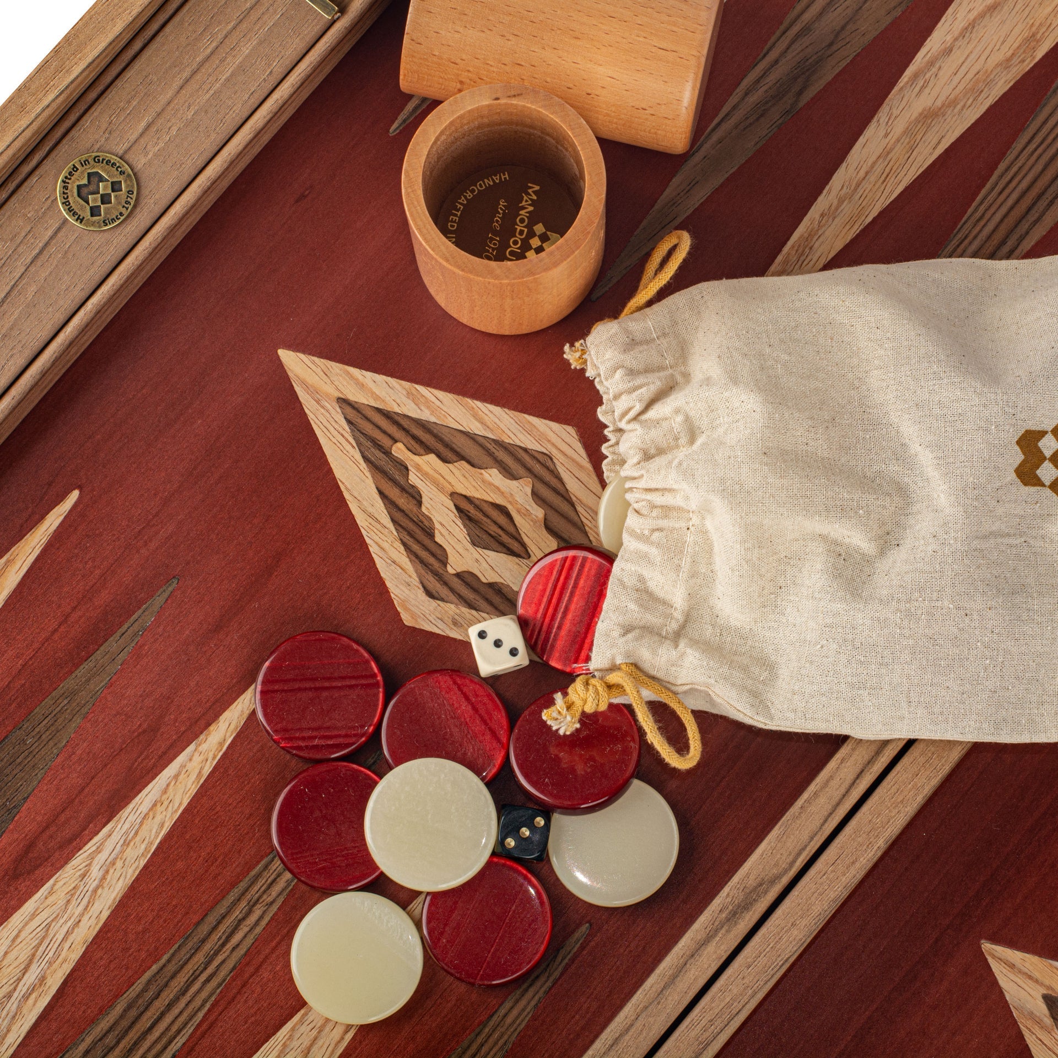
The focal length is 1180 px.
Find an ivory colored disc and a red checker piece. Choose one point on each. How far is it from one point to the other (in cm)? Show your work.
Ivory colored disc: pixel (431, 824), depth: about 28.8 cm
Red checker piece: pixel (319, 695), depth: about 30.1 cm
Gap in the image plane: about 4.2 cm
Depth gap = 30.1 - 28.8 = 1.3 cm
Straight-line distance = sqrt(gap in the image plane^2 + depth gap^2) = sqrt(4.2^2 + 1.3^2) = 4.4 cm
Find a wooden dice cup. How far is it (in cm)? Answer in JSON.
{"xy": [506, 144], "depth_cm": 31.1}
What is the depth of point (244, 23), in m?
0.32
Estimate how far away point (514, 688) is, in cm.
30.9
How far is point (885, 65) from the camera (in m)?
0.34
